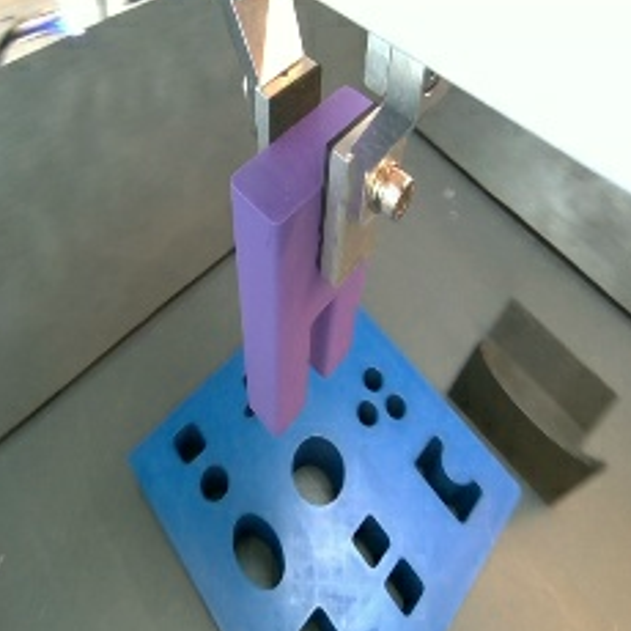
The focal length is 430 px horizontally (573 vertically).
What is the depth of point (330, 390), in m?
0.374
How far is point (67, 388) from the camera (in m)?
0.409
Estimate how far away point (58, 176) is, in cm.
39.8
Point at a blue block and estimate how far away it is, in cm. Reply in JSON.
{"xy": [396, 511], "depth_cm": 33.2}
